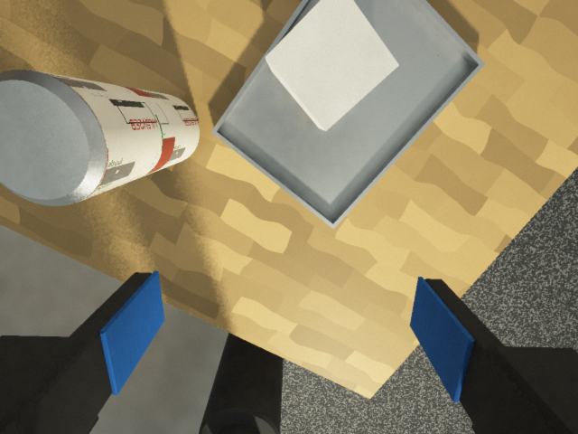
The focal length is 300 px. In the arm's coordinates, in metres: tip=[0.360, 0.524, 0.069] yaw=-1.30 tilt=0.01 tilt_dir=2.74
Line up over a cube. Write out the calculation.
Cube: at (330, 61)
Spot straight below the gripper: (291, 185)
Gap right in the picture ≈ 0.022 m
Gap up in the picture ≈ 0.086 m
Picture right, in the arm's axes = (cos(yaw), sin(yaw)) = (cos(-1.30), sin(-1.30)) = (0.267, -0.964)
Picture up, in the arm's axes = (-sin(yaw), cos(yaw)) = (0.964, 0.267)
Move = gap right × picture right + gap up × picture up = 0.022 × (0.267, -0.964) + 0.086 × (0.964, 0.267) = (0.089, 0.002) m
New position = tip + move = (0.360, 0.524) + (0.089, 0.002) = (0.449, 0.526) m
Distance to move = √(0.089² + 0.002²) = 0.089 m
Lined up already (within 0.02 m)? 0.089 ≥ 0.02, so no
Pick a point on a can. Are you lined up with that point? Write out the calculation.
Can: at (85, 136)
Spot straight below the gripper: (291, 185)
Gap right in the picture ≈ -0.078 m
Gap up in the picture ≈ 0.048 m
Picture right, in the arm's axes = (cos(yaw), sin(yaw)) = (cos(-1.30), sin(-1.30)) = (0.267, -0.964)
Picture up, in the arm's axes = (-sin(yaw), cos(yaw)) = (0.964, 0.267)
Move = gap right × picture right + gap up × picture up = -0.078 × (0.267, -0.964) + 0.048 × (0.964, 0.267) = (0.025, 0.088) m
New position = tip + move = (0.360, 0.524) + (0.025, 0.088) = (0.385, 0.612) m
Distance to move = √(0.025² + 0.088²) = 0.091 m
Lined up (within 0.02 m)? 0.091 ≥ 0.02, so no
